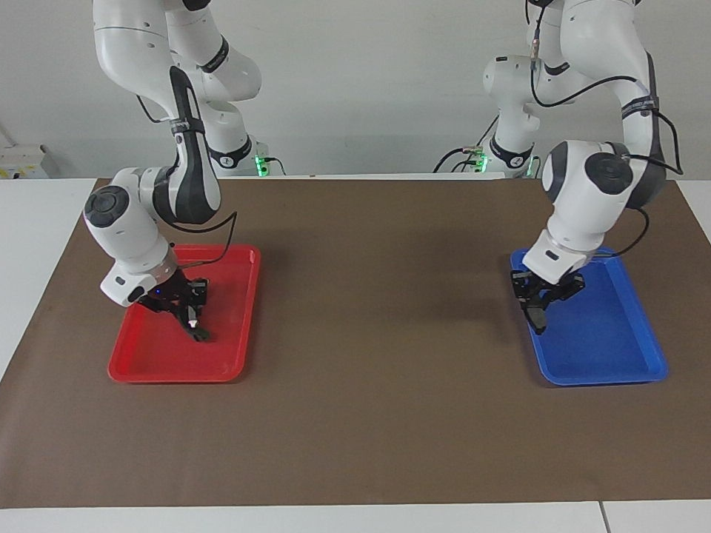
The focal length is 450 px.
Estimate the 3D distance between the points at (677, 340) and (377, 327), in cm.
64.8
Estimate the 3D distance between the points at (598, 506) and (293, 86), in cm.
157.4
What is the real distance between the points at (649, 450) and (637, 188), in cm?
49.4
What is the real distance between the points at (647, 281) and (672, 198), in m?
0.328
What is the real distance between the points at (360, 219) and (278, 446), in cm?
57.5
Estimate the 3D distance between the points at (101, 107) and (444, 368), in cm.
164.5
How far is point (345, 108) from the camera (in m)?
1.783
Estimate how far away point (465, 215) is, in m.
1.176
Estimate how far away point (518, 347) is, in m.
0.965
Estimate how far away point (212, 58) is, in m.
1.028
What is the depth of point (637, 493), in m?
0.803
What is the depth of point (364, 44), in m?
1.584
